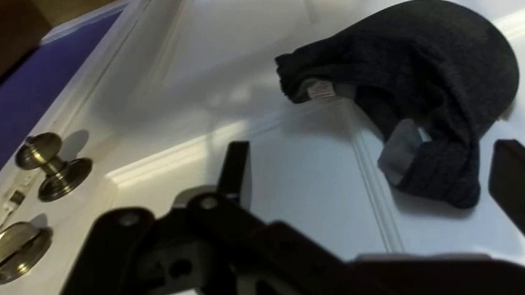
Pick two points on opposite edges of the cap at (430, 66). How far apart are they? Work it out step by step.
Real size ≈ 13.1 cm
Endpoints: (377, 129), (476, 12)
Apparent size = √((476 − 377)² + (129 − 12)²) = 153 px
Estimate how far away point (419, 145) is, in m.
0.295
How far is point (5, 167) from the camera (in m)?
0.597
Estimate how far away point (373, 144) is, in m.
0.375
